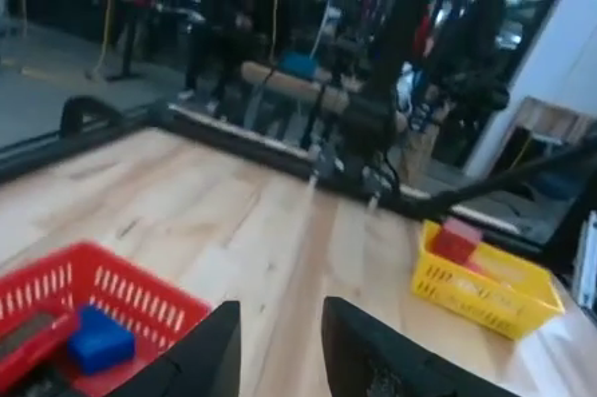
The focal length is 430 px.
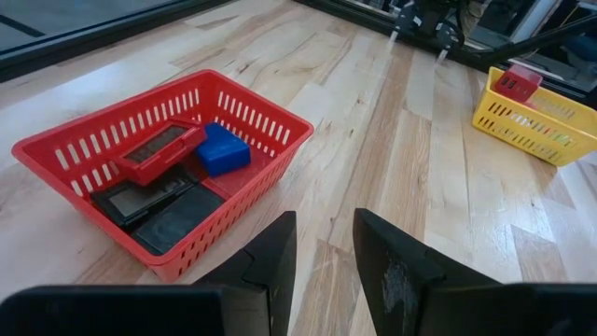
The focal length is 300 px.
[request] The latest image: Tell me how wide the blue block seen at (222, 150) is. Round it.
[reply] 4 cm.
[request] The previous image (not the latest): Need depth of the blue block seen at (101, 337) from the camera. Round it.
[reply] 27 cm.
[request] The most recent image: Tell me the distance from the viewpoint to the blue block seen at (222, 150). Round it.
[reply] 23 cm.
